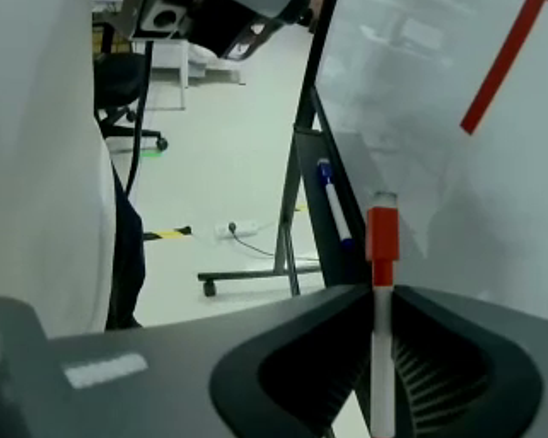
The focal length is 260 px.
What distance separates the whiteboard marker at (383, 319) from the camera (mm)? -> The depth is 110 mm.
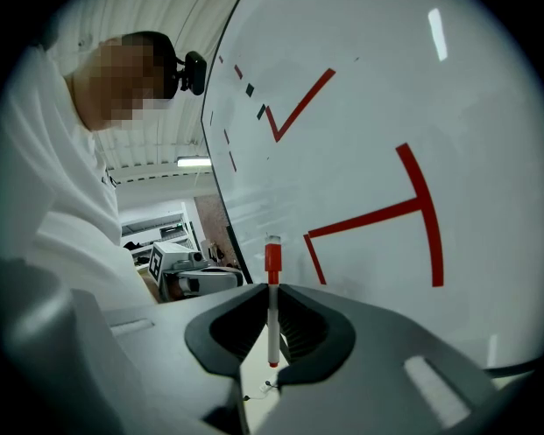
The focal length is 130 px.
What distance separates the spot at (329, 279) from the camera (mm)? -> The depth is 165 mm.
